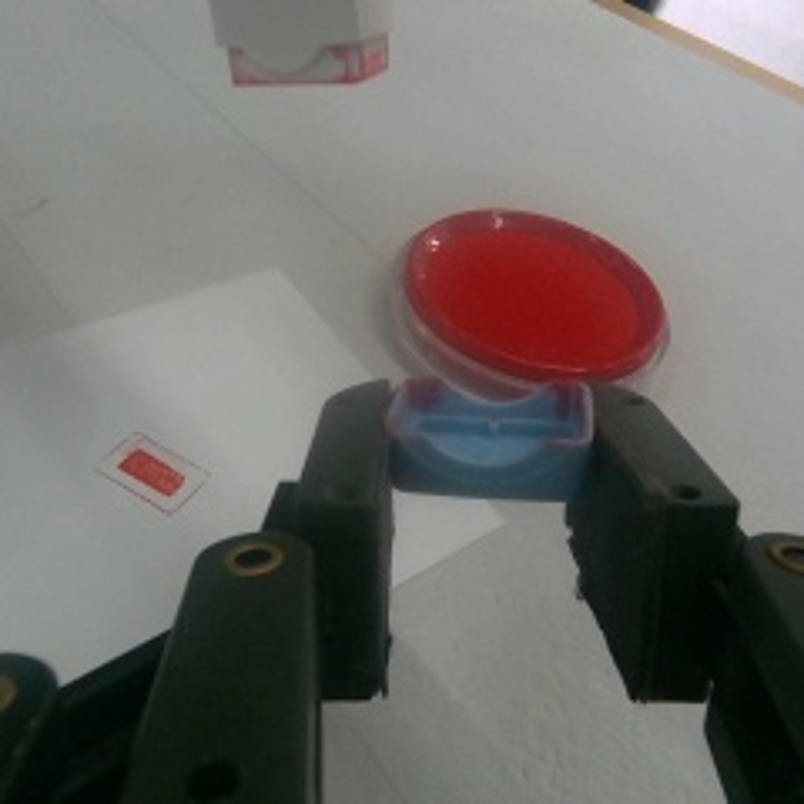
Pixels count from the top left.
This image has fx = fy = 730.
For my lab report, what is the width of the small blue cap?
1.1 cm
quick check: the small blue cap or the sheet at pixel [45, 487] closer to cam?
The small blue cap
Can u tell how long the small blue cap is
2.2 cm
